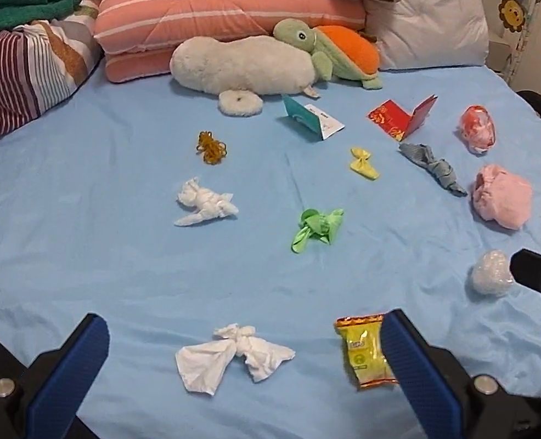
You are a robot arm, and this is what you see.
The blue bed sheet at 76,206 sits forty-seven centimetres from the camera.
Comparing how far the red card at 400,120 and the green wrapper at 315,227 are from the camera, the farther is the red card.
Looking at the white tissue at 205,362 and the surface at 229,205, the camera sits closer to the white tissue at 205,362.
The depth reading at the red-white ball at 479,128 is fifty-five centimetres.
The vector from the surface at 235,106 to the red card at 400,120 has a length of thirty-two centimetres.
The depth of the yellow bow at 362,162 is fifty-three centimetres.
